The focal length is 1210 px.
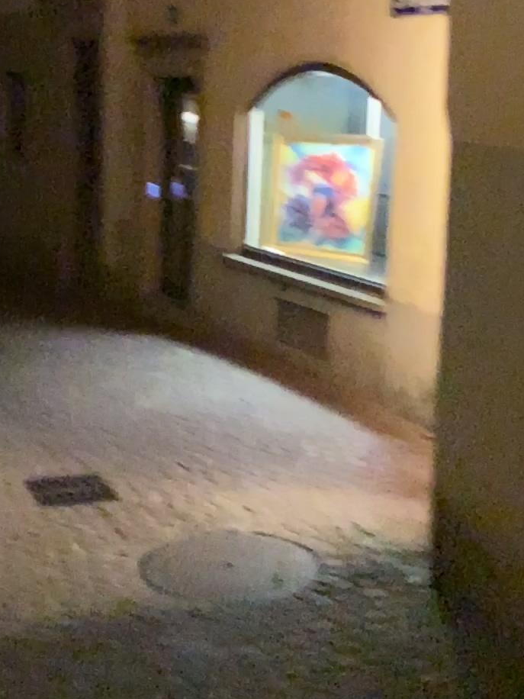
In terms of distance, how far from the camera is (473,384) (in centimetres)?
441

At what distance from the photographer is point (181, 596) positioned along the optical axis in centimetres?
455

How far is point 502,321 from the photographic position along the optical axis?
13.8 ft

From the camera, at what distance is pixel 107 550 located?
4.96 metres

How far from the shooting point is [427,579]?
475 cm

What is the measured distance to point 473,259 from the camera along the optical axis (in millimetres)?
4371
